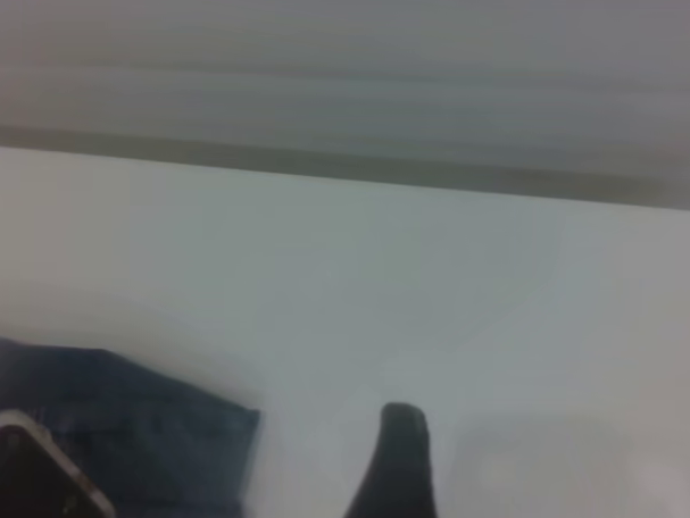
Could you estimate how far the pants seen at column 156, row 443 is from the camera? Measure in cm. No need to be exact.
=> ~49 centimetres
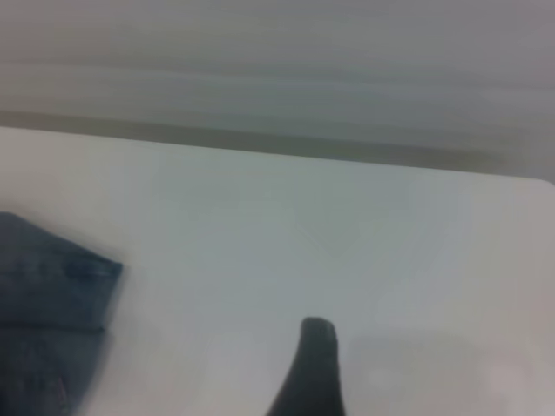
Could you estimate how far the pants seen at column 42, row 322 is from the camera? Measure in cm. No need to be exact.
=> ~50 centimetres
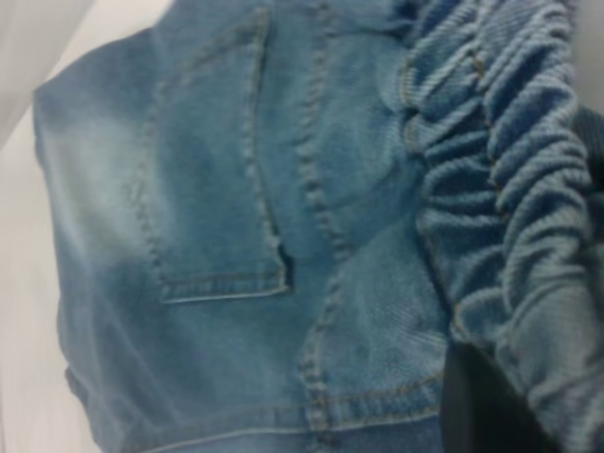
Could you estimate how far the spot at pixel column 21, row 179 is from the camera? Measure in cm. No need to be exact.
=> ~70 centimetres
